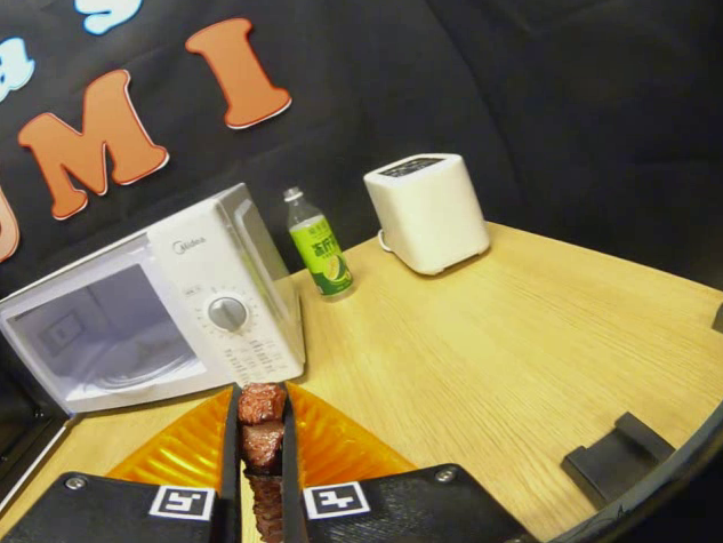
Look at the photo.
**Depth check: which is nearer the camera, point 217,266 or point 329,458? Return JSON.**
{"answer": "point 329,458"}

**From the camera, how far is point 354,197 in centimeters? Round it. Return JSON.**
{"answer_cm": 80}

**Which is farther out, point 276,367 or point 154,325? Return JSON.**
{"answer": "point 154,325"}

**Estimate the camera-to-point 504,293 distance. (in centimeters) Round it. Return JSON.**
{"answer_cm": 43}

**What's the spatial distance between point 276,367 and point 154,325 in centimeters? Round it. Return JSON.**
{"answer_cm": 37}

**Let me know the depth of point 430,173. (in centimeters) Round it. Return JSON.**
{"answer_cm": 45}

